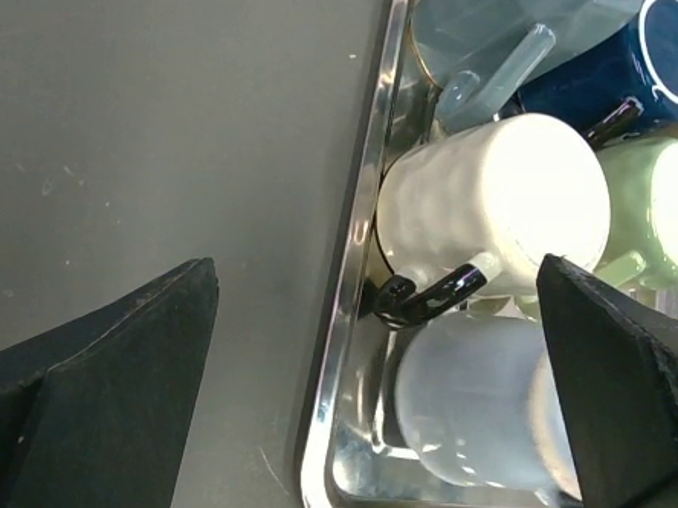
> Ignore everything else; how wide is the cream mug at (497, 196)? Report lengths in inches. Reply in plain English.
The breadth of the cream mug at (497, 196) is about 3.0 inches.
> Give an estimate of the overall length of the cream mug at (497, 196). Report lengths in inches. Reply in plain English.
Along its longest axis, the cream mug at (497, 196) measures 4.5 inches.
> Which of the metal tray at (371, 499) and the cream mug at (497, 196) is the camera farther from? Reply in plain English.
Of the metal tray at (371, 499) and the cream mug at (497, 196), the one farther from the camera is the metal tray.
